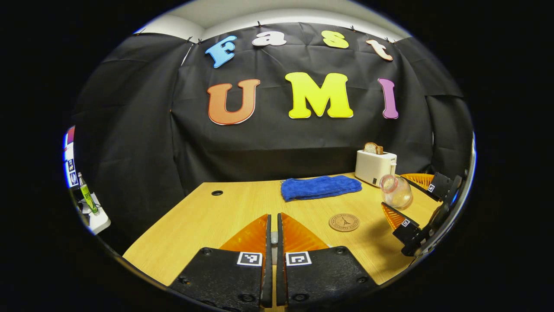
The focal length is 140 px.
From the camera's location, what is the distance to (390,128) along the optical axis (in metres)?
0.579

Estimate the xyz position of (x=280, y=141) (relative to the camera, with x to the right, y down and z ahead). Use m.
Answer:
(0.028, -0.095, 0.656)

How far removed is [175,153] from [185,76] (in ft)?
1.846

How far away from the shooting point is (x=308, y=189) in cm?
49.4

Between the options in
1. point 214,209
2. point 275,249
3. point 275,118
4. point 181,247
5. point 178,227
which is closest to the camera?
point 275,249

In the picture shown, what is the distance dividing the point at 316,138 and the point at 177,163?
789mm

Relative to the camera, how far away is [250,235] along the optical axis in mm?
95

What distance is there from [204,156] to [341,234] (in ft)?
2.361

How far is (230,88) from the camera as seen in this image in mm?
641

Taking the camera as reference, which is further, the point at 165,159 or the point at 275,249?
the point at 165,159

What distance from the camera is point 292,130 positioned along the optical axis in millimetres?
648

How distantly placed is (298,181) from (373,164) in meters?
0.347

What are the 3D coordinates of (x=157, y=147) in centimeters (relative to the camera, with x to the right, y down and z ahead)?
(-63.1, -6.8, 54.6)

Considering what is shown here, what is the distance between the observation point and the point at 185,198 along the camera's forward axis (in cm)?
47.9

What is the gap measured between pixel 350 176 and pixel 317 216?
1.314ft

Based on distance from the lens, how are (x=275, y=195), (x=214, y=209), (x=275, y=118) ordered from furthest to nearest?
(x=275, y=118), (x=275, y=195), (x=214, y=209)

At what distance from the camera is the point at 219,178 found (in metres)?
0.717

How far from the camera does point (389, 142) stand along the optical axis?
60.6 centimetres

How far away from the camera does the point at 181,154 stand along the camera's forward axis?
677mm

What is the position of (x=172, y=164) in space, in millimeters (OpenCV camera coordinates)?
(-590, 33, 640)

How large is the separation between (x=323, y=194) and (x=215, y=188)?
1.582ft

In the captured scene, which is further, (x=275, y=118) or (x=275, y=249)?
(x=275, y=118)

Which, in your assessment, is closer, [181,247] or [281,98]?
[181,247]
